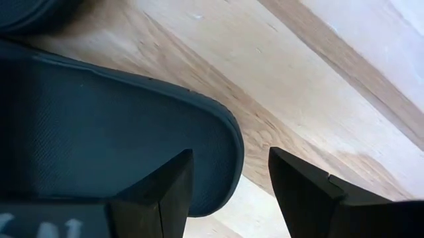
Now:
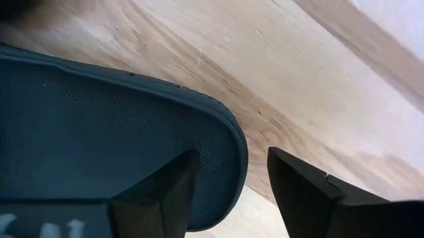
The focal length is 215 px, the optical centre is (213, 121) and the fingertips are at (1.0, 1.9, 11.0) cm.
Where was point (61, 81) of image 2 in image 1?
[94, 83]
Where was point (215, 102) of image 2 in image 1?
[219, 105]
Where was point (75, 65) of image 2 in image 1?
[105, 71]
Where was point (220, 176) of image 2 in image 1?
[220, 168]
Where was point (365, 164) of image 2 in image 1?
[342, 159]
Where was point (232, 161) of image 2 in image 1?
[230, 155]
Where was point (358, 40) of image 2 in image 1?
[337, 59]
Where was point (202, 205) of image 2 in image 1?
[203, 195]
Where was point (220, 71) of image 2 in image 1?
[225, 80]
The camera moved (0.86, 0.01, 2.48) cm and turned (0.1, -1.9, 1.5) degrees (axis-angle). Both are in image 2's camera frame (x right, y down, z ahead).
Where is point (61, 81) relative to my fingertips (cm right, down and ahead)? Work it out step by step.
In image 1: (94, 83)
Lens distortion: small
Corrected for the turn = (94, 83) rotated by (-0.1, 1.9, -1.5) degrees = (102, 87)
Disparity in x = 102 - 61 = 41 px
Pixels from centre = 102 - 213 = -111 px
Depth = (focal length * move right - pixels from centre * move ahead) / disparity = (215 * 0.86 - (-111) * 2.48) / 41 = (184.9 - (-275.28)) / 41 = 460.18 / 41 = 11.2 cm
Right of the camera = (x - centre x) * depth / focal length = (61 - 213) * 11.2 / 215 = -7.9 cm
Down from the camera = (y - centre y) * depth / focal length = (81 - 121) * 11.2 / 215 = -2.1 cm
Offset = (right, down, depth) - fingertips = (-7.9, -2.1, 11.2) - (1.0, 1.9, 11.0) = (-8.9, -4.0, 0.2) cm
If I closed now, would that point be between the fingertips? no
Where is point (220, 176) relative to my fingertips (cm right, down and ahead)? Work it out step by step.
In image 1: (220, 168)
Lens distortion: small
Corrected for the turn = (220, 168) rotated by (-0.1, 1.9, -1.5) degrees = (228, 168)
Disparity in x = 228 - 220 = 8 px, too small to triangulate
Depth ~ 11.5 cm
Right of the camera = (x - centre x) * depth / focal length = (220 - 213) * 11.5 / 215 = 0.4 cm
Down from the camera = (y - centre y) * depth / focal length = (176 - 121) * 11.5 / 215 = 2.9 cm
Offset = (right, down, depth) - fingertips = (0.4, 2.9, 11.5) - (1.0, 1.9, 11.0) = (-0.6, 1.0, 0.5) cm
If I closed now, would that point be between the fingertips? maybe
